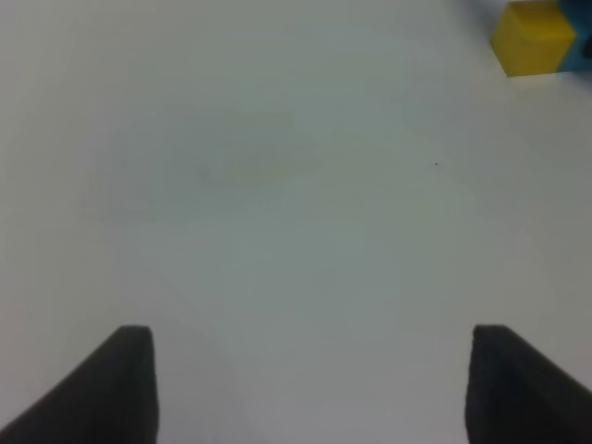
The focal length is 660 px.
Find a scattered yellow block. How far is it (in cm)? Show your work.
Location: (533, 36)
Edges: (492, 40), (575, 35)
Apparent size = sqrt((575 - 492)^2 + (40 - 35)^2) = 83 px
Actual size ≈ 5.8 cm
Distance = focal length * actual size / apparent size = 660 * 5.8 / 83 = 46.1 cm
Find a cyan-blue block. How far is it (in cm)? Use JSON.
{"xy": [588, 25], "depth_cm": 46.9}
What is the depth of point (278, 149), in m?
0.429
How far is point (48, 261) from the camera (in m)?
0.371
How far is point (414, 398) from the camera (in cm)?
34.4
